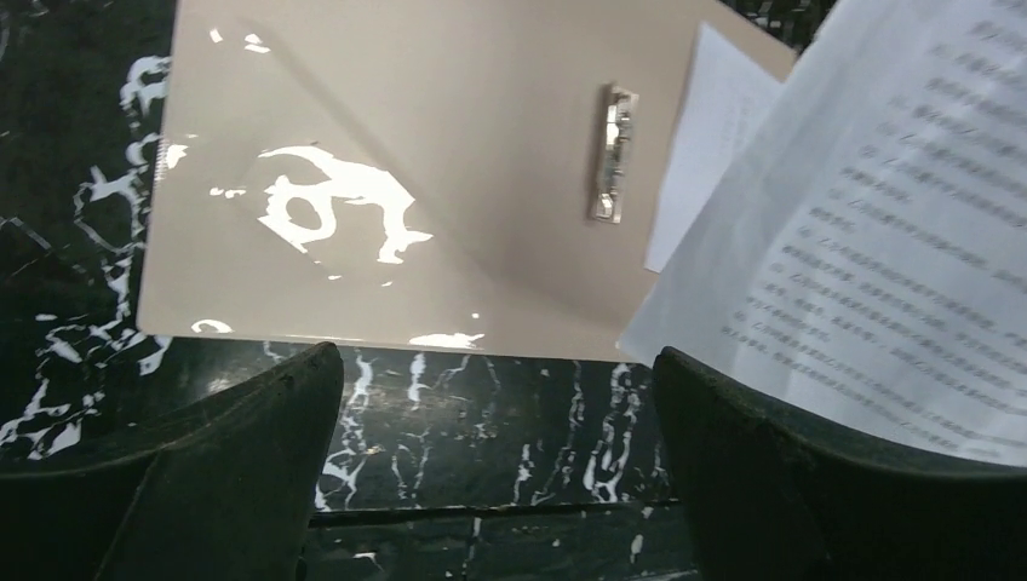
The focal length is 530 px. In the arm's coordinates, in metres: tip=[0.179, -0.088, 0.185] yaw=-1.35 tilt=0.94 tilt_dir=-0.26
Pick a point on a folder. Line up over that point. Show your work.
Folder: at (405, 205)
Spot straight below the gripper: (335, 306)
Gap right in the picture ≈ 0.041 m
Gap up in the picture ≈ 0.058 m
Picture right, in the arm's axes = (cos(yaw), sin(yaw)) = (cos(-1.35), sin(-1.35)) = (0.219, -0.976)
Picture up, in the arm's axes = (-sin(yaw), cos(yaw)) = (0.976, 0.219)
Move = gap right * picture right + gap up * picture up = 0.041 * (0.219, -0.976) + 0.058 * (0.976, 0.219) = (0.066, -0.027) m
Goal = tip + move = (0.179, -0.088) + (0.066, -0.027) = (0.245, -0.115) m
Length of the move = sqrt(0.066^2 + (-0.027)^2) = 0.071 m
Lined up before the move (within 0.02 m)? 0.071 >= 0.02, so no
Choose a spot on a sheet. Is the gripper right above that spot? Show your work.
Sheet: at (839, 289)
Spot straight below the gripper: (335, 306)
Gap right in the picture ≈ 0.149 m
Gap up in the picture ≈ 0.015 m
Picture right, in the arm's axes = (cos(yaw), sin(yaw)) = (cos(-1.35), sin(-1.35)) = (0.219, -0.976)
Picture up, in the arm's axes = (-sin(yaw), cos(yaw)) = (0.976, 0.219)
Move = gap right * picture right + gap up * picture up = 0.149 * (0.219, -0.976) + 0.015 * (0.976, 0.219) = (0.047, -0.142) m
Goal = tip + move = (0.179, -0.088) + (0.047, -0.142) = (0.226, -0.230) m
Length of the move = sqrt(0.047^2 + (-0.142)^2) = 0.150 m
Lined up (within 0.02 m)? 0.150 >= 0.02, so no
